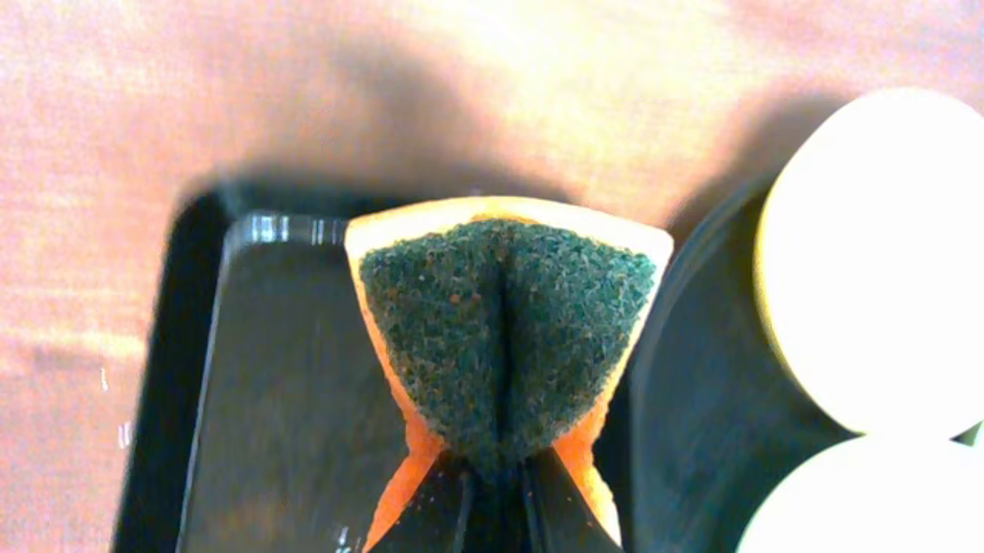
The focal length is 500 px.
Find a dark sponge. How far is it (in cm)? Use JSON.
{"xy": [508, 298], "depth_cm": 8.3}
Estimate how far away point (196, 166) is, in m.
0.231
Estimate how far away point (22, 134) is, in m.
0.218
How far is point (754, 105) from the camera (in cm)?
31.4
